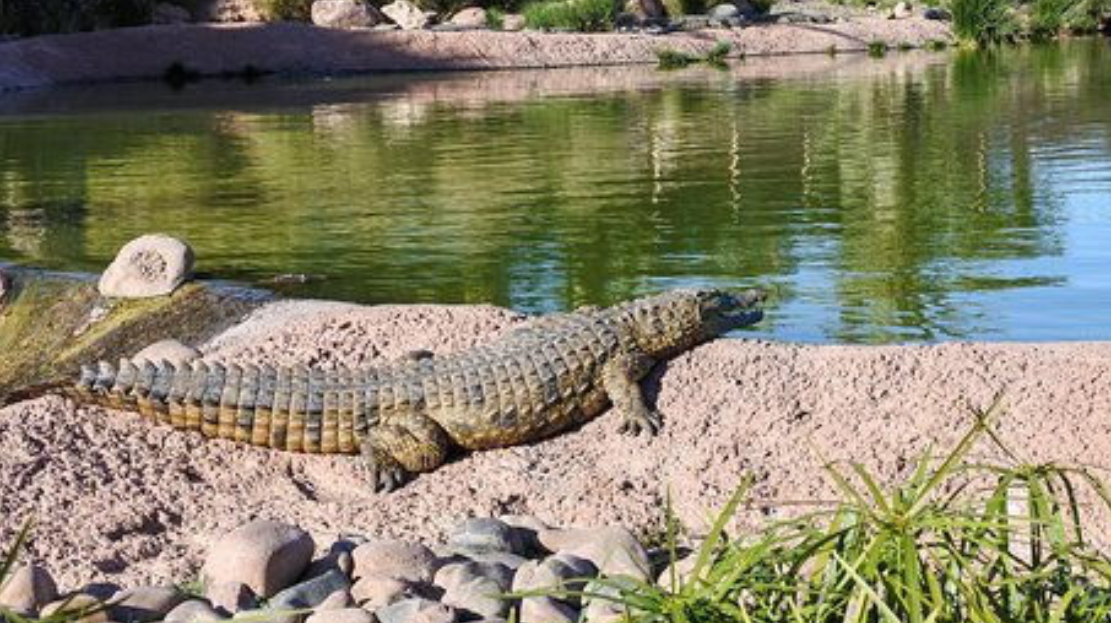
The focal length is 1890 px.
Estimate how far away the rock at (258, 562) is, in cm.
502.0
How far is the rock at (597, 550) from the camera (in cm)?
518.8
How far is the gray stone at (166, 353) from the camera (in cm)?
695.7
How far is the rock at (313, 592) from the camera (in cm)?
486.9
